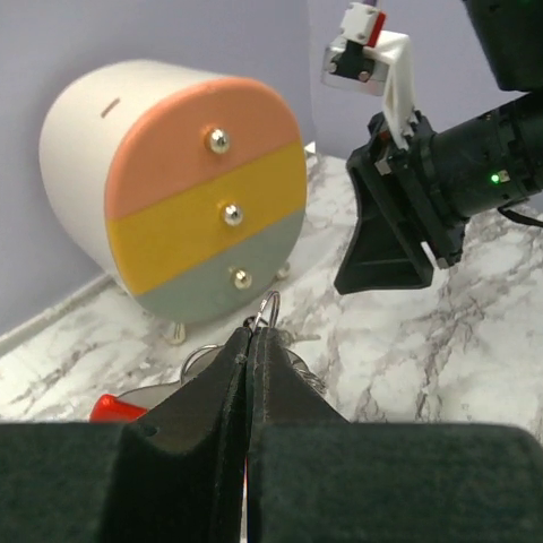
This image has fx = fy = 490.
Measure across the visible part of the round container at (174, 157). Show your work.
Physical size ≈ 27.8 cm
Edge pixels: (41, 169), (304, 217)
Size in pixels = √((304 - 41)² + (217 - 169)²) = 267 px
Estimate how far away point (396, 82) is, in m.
0.284
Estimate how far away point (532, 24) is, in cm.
22.3
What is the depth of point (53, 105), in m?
0.492
